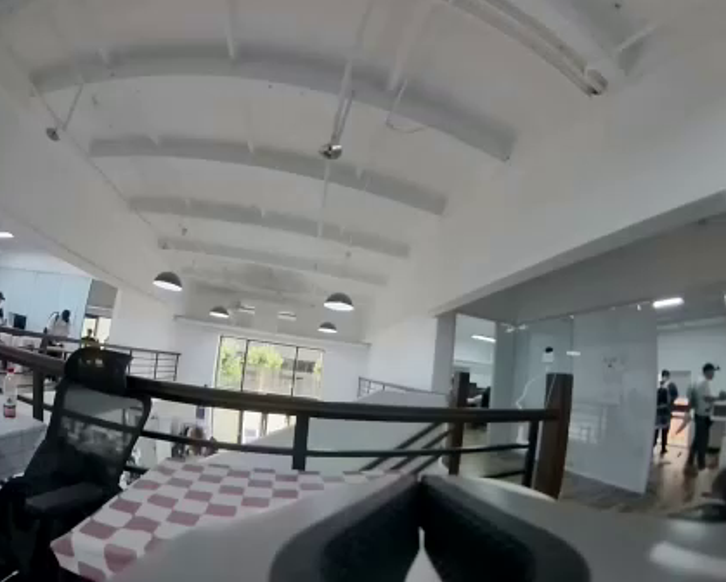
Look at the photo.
### Which is nearer to the camera, would you say: the surface at x=591, y=364 or the surface at x=236, y=369?
The surface at x=591, y=364.

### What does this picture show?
It shows a bright indoor workspace with a curved white ceiling, a dark railing, a black mesh office chair, a red and white checkered cloth and a few people in the background.

### Can you tell me whether the surface at x=184, y=326 or the table near x=193, y=501 is closer to the camera?
The table near x=193, y=501.

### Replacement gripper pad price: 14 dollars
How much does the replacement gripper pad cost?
14 dollars

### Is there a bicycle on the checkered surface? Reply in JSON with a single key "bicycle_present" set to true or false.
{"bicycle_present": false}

### Say how far the table near x=193, y=501 is from the surface at x=439, y=437.
2.67 meters.

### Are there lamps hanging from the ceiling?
Yes, several dome-shaped lamps hang from the ceiling.

